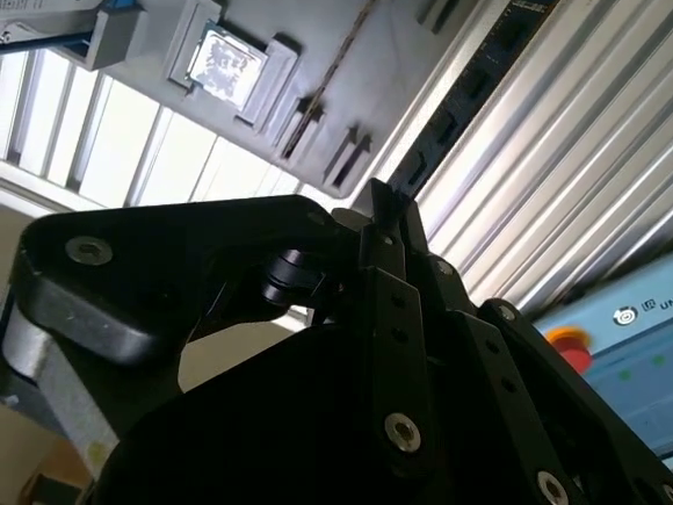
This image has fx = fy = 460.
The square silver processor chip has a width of 1.5 inches.
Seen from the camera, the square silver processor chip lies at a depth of 10.3 inches.
